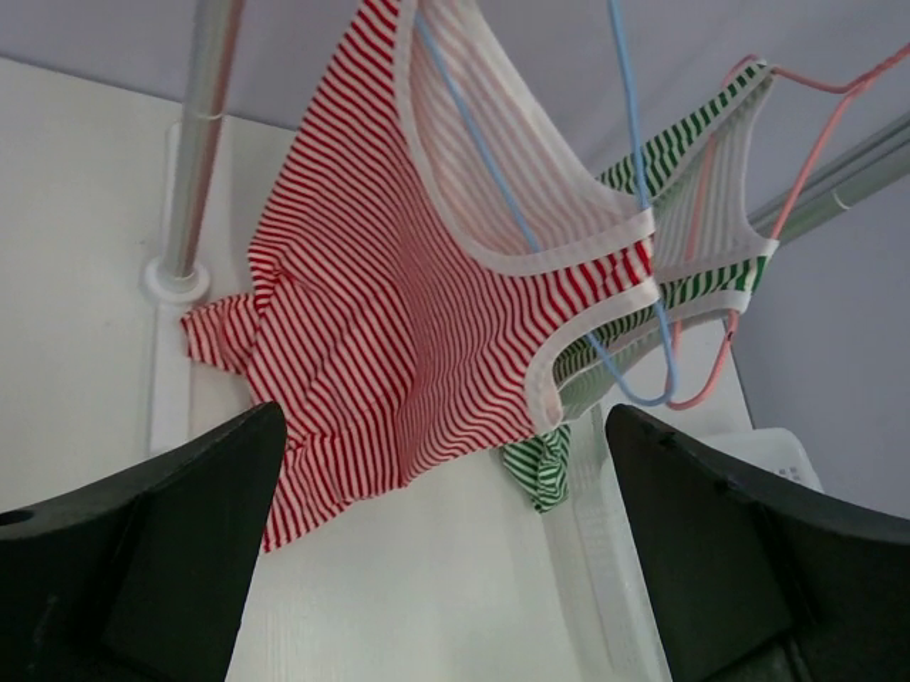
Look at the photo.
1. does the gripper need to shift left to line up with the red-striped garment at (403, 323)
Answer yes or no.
yes
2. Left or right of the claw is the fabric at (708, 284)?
right
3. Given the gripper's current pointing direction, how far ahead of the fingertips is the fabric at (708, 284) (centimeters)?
approx. 16.8cm
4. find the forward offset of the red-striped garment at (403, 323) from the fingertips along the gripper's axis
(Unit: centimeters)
approx. 25.5cm
